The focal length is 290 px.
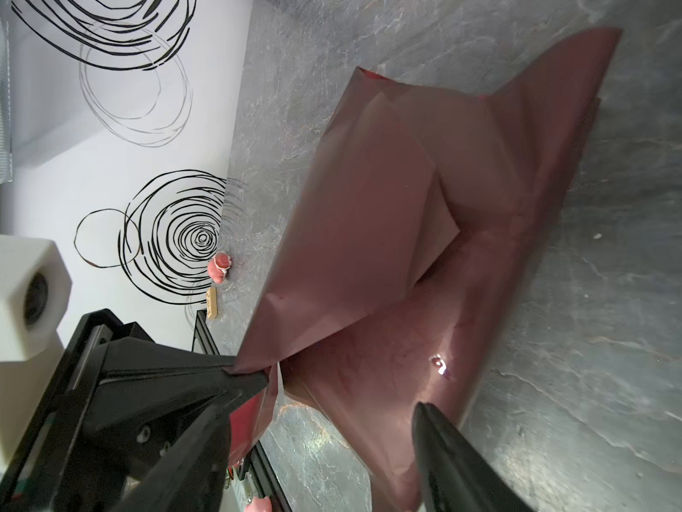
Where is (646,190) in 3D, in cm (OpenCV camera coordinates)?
(13.8, -2.8, 14.0)

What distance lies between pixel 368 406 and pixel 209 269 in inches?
19.44

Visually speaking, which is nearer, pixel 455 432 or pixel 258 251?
pixel 455 432

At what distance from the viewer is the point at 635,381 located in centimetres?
13.9

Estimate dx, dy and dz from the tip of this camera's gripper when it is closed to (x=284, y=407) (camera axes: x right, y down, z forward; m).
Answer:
(-0.068, 0.133, 0.274)

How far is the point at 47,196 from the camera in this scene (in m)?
0.504

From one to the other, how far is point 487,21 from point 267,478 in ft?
1.693

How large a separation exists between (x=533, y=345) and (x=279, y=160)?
375mm

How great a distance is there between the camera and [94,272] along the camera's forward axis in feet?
1.903

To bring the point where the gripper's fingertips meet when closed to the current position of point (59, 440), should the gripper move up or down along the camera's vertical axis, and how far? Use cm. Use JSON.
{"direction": "down", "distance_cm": 1.9}

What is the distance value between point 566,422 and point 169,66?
0.765m

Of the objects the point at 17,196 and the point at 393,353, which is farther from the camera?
the point at 17,196

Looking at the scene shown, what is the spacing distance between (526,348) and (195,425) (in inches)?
6.81

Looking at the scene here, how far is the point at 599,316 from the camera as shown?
0.149m

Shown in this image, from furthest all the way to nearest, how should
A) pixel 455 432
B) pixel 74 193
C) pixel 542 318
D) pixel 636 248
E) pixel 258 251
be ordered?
pixel 74 193
pixel 258 251
pixel 542 318
pixel 636 248
pixel 455 432

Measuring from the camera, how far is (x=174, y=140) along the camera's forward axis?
60.2cm

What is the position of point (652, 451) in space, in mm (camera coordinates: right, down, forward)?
(133, 79, 134)

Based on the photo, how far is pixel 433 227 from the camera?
128 mm

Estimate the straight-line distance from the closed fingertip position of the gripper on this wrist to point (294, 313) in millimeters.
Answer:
52

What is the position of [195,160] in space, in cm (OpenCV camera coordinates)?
(-33.8, -20.5, 63.5)

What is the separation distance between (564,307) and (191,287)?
74.6 centimetres

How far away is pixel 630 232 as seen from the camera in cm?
14.3

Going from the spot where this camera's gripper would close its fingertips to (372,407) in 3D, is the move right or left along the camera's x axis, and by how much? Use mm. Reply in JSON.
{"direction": "right", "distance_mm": 22}

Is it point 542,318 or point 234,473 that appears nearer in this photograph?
point 542,318

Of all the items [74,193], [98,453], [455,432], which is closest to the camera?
[455,432]

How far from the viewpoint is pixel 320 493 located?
0.988 ft

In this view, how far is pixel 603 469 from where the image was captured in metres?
0.145
